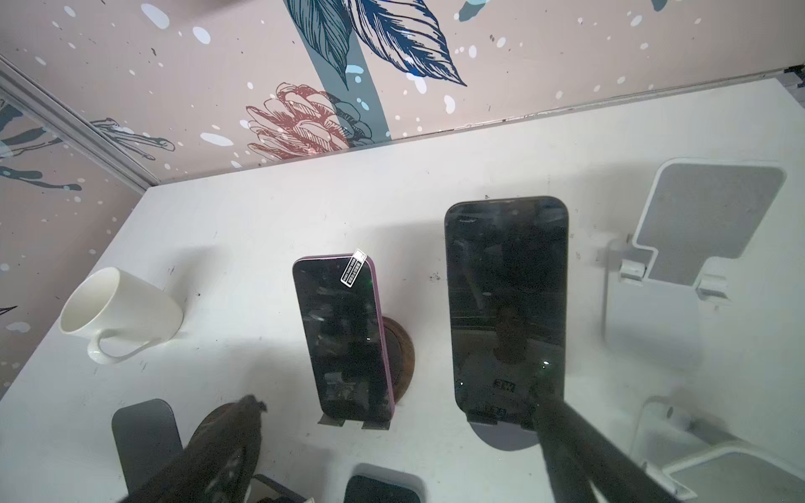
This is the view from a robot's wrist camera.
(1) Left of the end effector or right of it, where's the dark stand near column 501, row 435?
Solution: Right.
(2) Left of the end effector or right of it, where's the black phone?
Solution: Right.
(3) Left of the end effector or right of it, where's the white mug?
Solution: Left.
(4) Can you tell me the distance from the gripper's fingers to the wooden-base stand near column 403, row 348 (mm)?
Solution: About 212mm.
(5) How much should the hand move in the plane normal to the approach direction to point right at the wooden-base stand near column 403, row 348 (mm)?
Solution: 5mm right / 138mm down.
